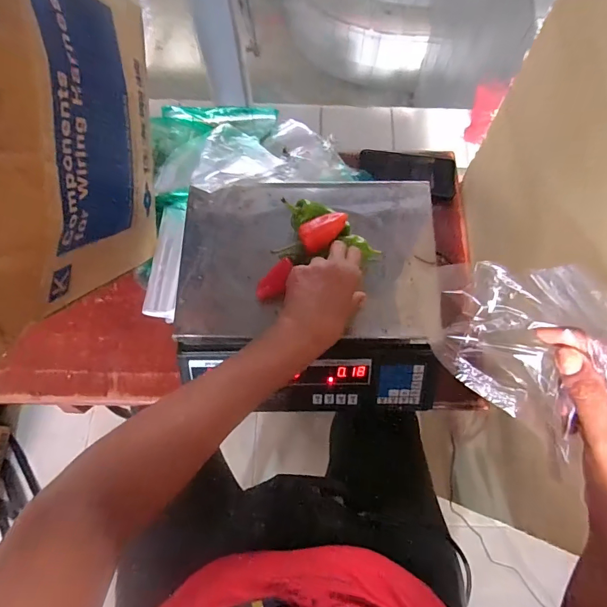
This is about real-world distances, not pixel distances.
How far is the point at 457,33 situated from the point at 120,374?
246.1 cm

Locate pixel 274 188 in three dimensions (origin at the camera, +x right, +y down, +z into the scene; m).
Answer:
(-0.041, -0.160, 0.573)

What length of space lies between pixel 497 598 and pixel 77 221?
0.98m

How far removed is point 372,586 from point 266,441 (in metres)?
0.68

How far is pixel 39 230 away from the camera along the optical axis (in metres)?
0.36

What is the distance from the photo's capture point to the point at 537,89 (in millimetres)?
465

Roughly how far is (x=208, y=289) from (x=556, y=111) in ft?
1.44

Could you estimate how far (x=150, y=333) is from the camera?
2.055 feet

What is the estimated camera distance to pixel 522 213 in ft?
1.66

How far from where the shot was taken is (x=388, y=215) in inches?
22.34

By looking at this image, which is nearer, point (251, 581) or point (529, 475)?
point (251, 581)

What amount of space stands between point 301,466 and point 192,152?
0.73 meters

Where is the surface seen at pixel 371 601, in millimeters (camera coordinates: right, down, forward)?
(52, 229, 312)

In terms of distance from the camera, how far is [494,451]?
0.58 metres

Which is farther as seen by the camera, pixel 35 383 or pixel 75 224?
pixel 35 383

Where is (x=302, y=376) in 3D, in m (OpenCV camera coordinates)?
(-0.002, 0.097, 0.543)

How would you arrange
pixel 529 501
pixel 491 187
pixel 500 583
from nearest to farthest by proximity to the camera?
1. pixel 529 501
2. pixel 491 187
3. pixel 500 583

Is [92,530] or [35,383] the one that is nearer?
[92,530]

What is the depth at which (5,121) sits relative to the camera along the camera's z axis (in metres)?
0.31

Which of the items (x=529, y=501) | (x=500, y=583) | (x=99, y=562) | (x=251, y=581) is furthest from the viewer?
(x=500, y=583)

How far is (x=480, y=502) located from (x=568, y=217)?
44.8 cm

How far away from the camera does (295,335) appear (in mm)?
393

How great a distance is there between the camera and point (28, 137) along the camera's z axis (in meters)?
0.33
